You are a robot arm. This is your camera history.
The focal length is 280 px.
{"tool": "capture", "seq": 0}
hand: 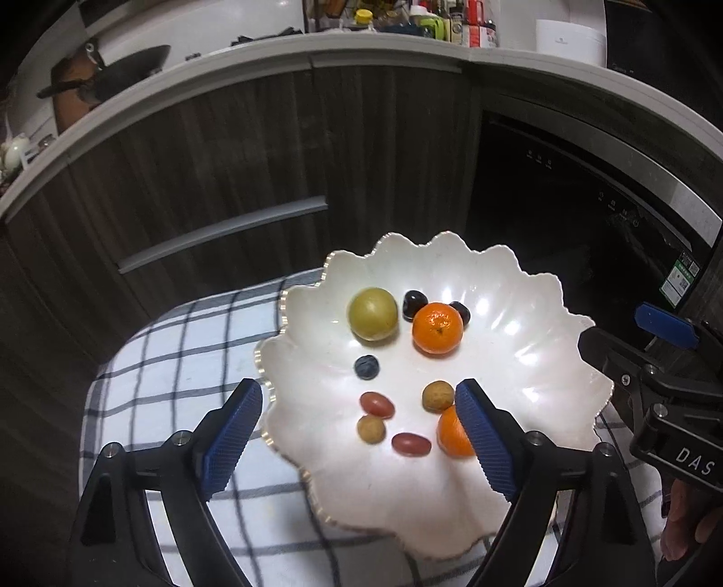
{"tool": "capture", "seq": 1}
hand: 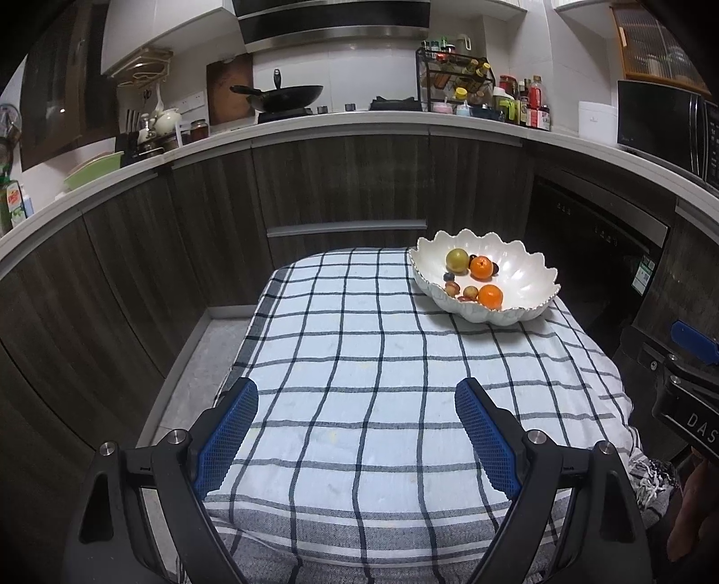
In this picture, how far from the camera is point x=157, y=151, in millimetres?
approx. 1013 millimetres
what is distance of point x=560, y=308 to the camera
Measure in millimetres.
approx. 422 millimetres
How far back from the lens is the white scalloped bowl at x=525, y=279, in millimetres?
approx. 473 millimetres
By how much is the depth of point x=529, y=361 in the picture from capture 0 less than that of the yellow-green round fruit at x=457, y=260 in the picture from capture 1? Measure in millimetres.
283 millimetres
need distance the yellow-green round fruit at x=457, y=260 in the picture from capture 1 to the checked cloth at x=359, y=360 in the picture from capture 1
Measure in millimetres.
approx. 288 millimetres
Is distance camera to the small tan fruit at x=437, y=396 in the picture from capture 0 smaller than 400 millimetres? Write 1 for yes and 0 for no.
1
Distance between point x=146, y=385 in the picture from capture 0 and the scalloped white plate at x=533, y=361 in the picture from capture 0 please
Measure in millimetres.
approx. 412 millimetres
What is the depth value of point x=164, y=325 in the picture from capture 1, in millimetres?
approx. 849 millimetres
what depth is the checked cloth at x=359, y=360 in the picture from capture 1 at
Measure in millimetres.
approx. 377 millimetres
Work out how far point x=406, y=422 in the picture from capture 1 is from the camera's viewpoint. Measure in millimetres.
approx. 293 millimetres
